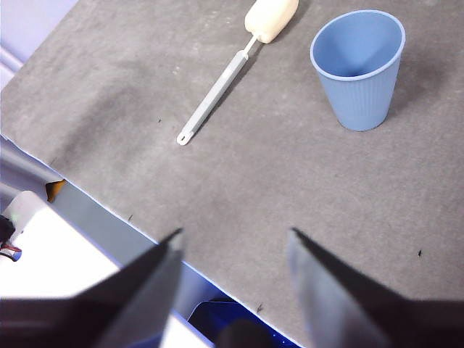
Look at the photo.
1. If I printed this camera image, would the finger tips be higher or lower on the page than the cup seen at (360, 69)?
The finger tips are lower in the camera image.
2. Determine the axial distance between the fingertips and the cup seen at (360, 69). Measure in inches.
Around 10.7 in to go.
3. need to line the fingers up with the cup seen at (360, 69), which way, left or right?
Right for the cup seen at (360, 69).
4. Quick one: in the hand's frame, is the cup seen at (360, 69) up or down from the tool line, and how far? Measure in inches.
You'd move 1.9 in up.
